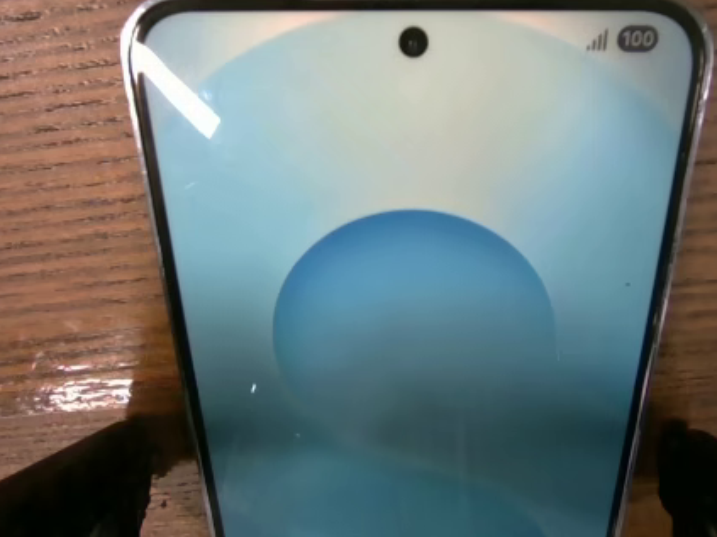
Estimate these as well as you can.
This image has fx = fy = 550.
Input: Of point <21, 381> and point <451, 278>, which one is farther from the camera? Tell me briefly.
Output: Between point <451, 278> and point <21, 381>, the one lying at greater depth is point <21, 381>.
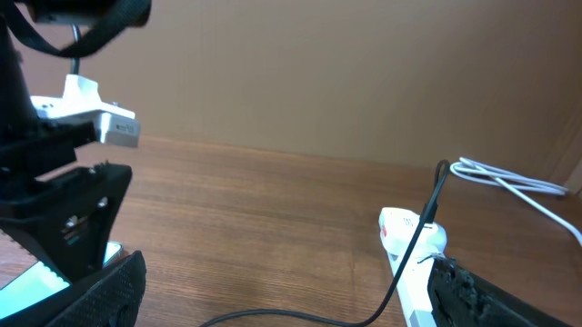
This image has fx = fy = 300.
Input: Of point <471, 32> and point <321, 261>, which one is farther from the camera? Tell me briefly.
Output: Between point <321, 261> and point <471, 32>, the one lying at greater depth is point <471, 32>.
